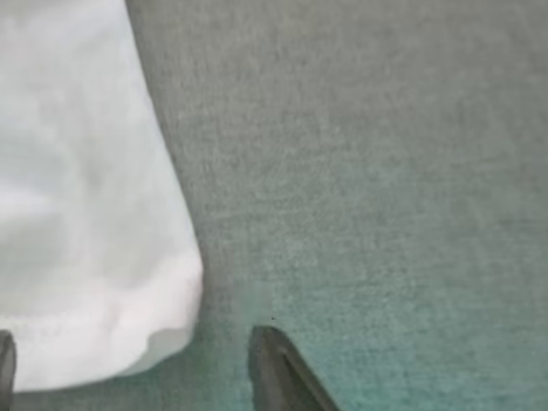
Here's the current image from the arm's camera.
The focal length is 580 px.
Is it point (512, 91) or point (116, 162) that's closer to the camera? point (116, 162)
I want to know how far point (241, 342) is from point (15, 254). 5.0cm
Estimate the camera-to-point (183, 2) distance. 17.0cm
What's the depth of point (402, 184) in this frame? 14.0cm
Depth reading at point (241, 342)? 11.7cm
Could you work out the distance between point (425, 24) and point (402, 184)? 5.1cm
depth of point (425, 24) 16.9cm
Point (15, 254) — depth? 10.9cm
